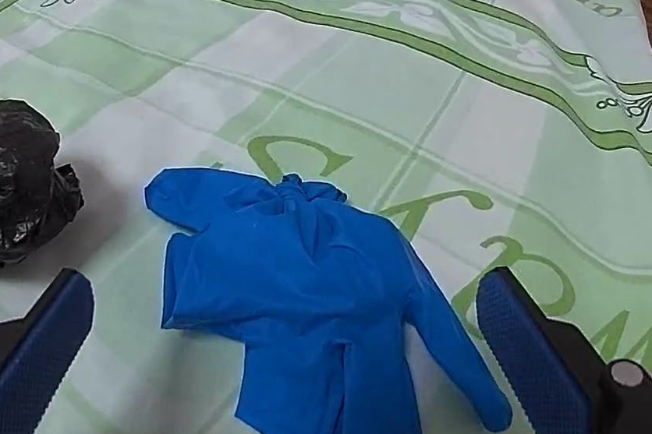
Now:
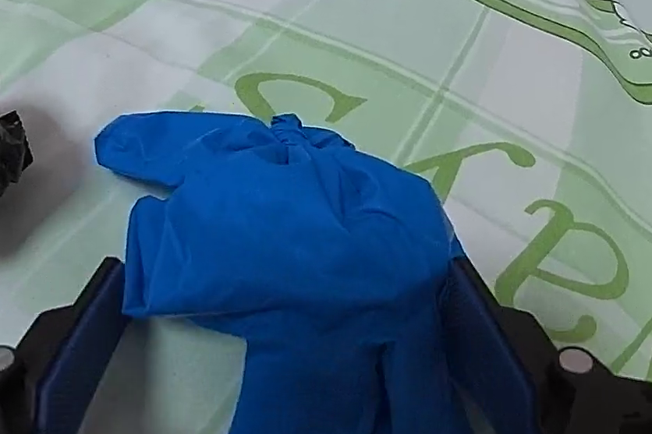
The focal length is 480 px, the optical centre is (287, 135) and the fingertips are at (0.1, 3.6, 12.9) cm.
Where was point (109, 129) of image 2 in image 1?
[155, 182]
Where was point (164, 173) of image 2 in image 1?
[198, 221]
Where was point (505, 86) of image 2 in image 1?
[472, 141]
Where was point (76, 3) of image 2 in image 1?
[110, 68]
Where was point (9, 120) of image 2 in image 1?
[65, 171]
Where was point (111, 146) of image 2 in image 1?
[157, 195]
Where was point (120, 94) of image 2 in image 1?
[155, 152]
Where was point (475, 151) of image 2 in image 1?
[441, 197]
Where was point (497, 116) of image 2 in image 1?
[462, 168]
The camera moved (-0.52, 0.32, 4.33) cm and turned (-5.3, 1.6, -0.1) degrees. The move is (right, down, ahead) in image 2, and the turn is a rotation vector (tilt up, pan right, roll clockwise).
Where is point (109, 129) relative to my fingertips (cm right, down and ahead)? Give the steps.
In image 1: (155, 182)
Lens distortion: too large to triangulate
Estimated depth ≈ 14.6 cm
Right of the camera ≈ -5.7 cm
Down from the camera ≈ -0.2 cm
Offset = (right, down, depth) - fingertips = (-5.7, -0.2, 14.6) - (0.1, 3.6, 12.9) = (-5.8, -3.8, 1.7) cm
Between the fingers? no
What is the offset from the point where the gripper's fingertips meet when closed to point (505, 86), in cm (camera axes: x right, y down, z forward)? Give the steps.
In image 1: (472, 141)
Lens distortion: too large to triangulate
Estimated depth ≈ 18.3 cm
Right of the camera ≈ 9.0 cm
Down from the camera ≈ -2.0 cm
Offset = (right, down, depth) - fingertips = (9.0, -2.0, 18.3) - (0.1, 3.6, 12.9) = (8.9, -5.6, 5.4) cm
Between the fingers? no
